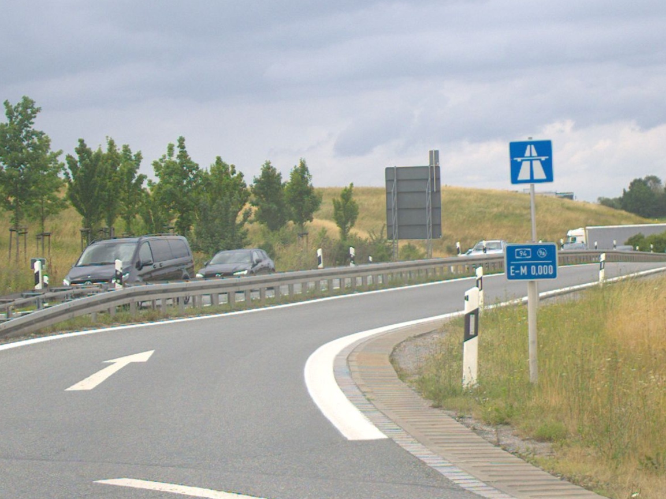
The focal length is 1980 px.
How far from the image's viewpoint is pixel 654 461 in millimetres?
12432

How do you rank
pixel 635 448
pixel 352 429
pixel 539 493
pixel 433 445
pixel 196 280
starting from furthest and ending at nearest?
pixel 196 280 → pixel 352 429 → pixel 433 445 → pixel 635 448 → pixel 539 493

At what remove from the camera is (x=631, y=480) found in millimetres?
11790

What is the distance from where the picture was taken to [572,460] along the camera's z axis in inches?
515

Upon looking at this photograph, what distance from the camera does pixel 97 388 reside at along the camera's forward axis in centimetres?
1998

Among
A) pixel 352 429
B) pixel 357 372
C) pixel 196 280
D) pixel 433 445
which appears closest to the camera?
pixel 433 445

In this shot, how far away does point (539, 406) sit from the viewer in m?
15.4

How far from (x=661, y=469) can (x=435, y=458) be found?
1780 mm

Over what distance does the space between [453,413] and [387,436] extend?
6.17ft

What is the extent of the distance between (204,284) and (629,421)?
92.7ft

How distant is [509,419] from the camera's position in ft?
50.1

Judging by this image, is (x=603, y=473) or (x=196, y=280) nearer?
(x=603, y=473)

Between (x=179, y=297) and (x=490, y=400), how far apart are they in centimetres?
2472

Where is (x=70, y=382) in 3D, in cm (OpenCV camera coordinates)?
(-275, 139, 2071)

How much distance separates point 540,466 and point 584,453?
0.44 metres

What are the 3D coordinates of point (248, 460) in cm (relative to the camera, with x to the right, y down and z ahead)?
(-57, 141, 1328)

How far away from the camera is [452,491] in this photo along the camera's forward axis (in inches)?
456

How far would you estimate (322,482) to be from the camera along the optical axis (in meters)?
12.0

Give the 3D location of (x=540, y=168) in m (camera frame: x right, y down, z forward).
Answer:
(3.99, -1.55, 37.97)

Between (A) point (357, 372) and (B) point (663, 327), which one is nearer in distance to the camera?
(A) point (357, 372)

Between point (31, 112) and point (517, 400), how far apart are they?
201ft

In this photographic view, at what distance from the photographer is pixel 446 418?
16029mm

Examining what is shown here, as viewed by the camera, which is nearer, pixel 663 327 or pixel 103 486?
pixel 103 486
